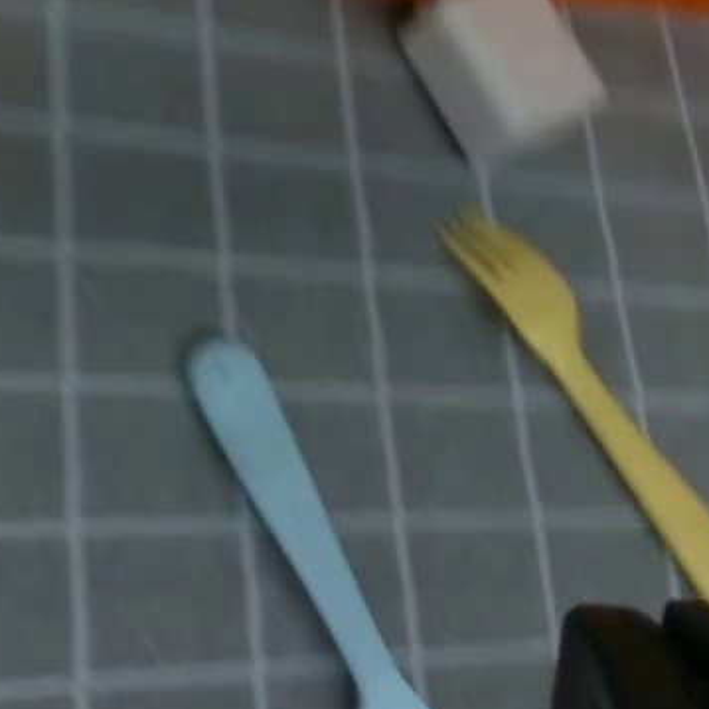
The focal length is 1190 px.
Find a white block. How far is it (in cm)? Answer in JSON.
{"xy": [504, 70], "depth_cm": 38.1}
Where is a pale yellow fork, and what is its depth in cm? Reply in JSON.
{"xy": [518, 277], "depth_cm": 39.3}
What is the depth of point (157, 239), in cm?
34.4
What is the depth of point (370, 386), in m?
0.366
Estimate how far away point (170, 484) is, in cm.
32.6
